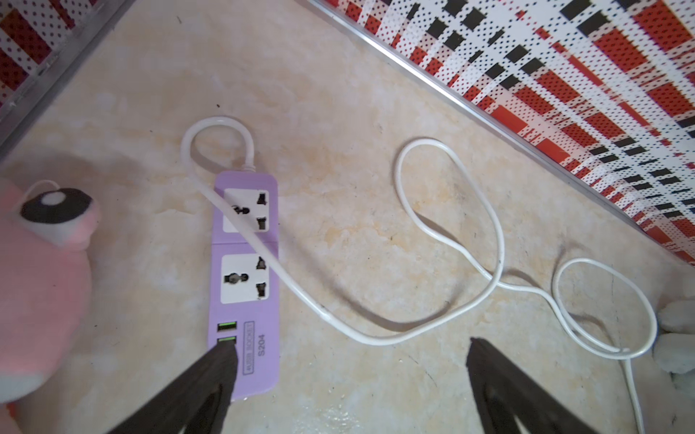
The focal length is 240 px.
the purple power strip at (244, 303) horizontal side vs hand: left
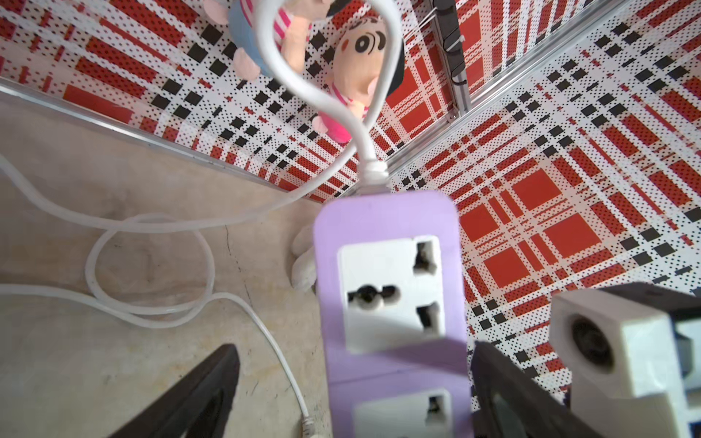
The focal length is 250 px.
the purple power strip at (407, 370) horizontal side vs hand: right
